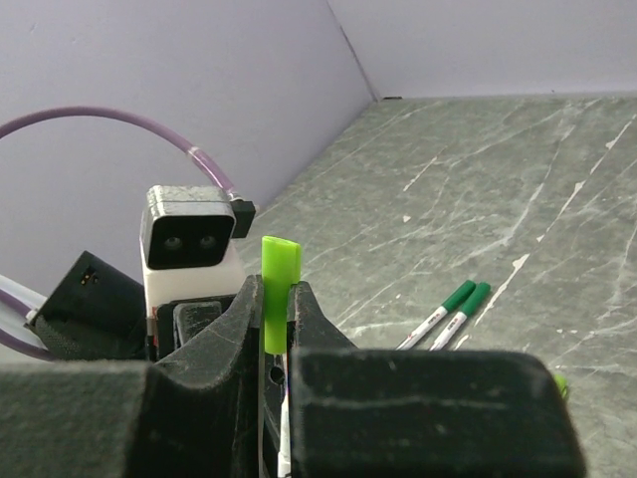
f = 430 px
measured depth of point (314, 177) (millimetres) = 836
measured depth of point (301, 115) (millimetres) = 869
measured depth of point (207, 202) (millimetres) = 220
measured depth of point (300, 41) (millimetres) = 831
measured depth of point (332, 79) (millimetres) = 892
